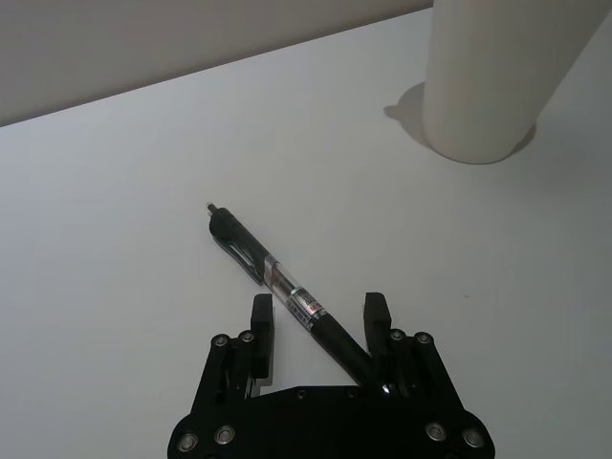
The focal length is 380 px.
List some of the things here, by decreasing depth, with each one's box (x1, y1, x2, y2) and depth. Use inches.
- black pen: [207, 203, 379, 386]; 7.9 in
- white cylinder: [423, 0, 612, 164]; 7.0 in

